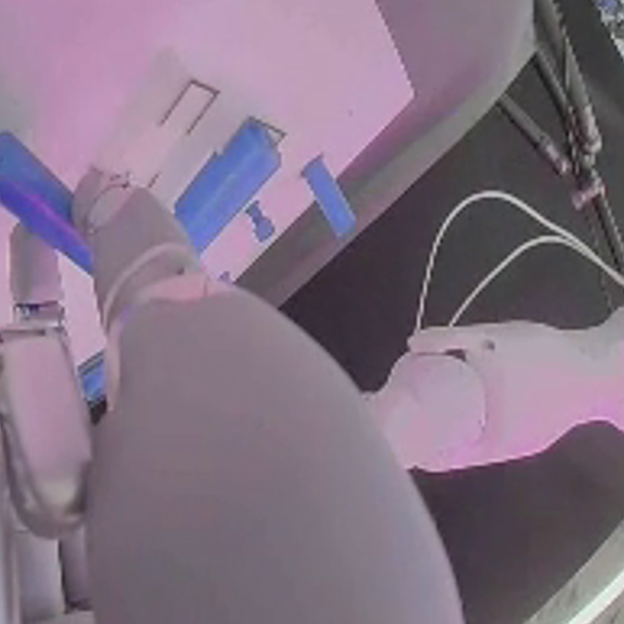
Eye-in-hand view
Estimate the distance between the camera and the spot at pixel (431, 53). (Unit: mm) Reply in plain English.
The z-distance from the camera to the spot at pixel (431, 53) is 322 mm.
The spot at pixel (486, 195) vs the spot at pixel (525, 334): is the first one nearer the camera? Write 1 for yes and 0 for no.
0
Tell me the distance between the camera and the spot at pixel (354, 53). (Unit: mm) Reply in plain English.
Relative to the camera, the spot at pixel (354, 53) sits at a depth of 230 mm.
